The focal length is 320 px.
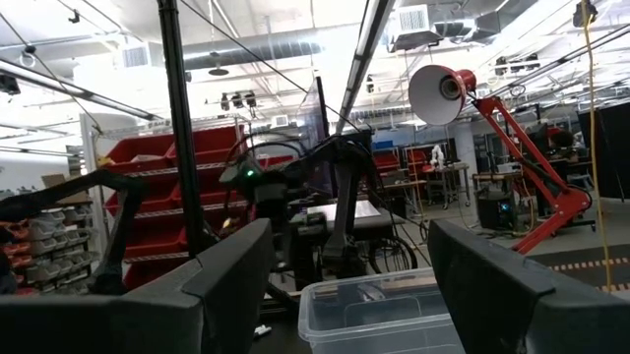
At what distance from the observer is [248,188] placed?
58.5 cm

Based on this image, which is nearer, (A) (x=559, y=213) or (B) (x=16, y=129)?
(A) (x=559, y=213)

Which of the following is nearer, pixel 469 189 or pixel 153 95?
pixel 153 95

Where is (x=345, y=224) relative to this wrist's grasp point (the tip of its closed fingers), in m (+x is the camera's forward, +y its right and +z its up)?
(0.687, 0.058, -0.094)

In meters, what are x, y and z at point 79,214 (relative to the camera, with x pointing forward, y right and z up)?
(3.628, -2.743, -0.407)

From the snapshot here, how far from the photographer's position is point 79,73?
3.562 m

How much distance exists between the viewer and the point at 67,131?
4.900m

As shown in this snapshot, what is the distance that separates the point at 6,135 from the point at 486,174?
748.6 cm

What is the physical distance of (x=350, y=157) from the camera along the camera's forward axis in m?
0.824

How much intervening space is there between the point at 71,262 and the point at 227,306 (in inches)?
179.56

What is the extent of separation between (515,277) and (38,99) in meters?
5.489

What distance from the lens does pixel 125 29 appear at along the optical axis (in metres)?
3.240

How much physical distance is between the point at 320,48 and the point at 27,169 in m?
4.871

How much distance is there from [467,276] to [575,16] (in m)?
5.131

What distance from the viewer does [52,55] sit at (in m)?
3.375

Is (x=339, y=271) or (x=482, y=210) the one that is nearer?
(x=339, y=271)

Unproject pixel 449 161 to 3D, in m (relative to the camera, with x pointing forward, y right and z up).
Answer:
(5.389, 2.238, 0.302)

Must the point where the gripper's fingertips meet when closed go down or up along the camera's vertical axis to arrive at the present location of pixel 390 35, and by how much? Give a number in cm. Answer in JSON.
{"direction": "up", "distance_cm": 160.4}

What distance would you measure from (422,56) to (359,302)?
4626 mm

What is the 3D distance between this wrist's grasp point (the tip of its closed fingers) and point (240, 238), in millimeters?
39

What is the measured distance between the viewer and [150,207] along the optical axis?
8.844ft

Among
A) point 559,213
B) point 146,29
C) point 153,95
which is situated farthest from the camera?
point 153,95

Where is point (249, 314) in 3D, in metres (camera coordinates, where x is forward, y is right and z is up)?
(0.084, -0.018, -0.036)

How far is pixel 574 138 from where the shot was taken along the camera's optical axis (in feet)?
15.299

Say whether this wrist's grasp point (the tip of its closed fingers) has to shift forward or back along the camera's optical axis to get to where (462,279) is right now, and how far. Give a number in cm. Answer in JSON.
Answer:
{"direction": "back", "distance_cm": 2.5}

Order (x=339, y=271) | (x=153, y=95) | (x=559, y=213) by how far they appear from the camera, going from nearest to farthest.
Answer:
(x=559, y=213), (x=339, y=271), (x=153, y=95)

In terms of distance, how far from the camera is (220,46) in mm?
3328
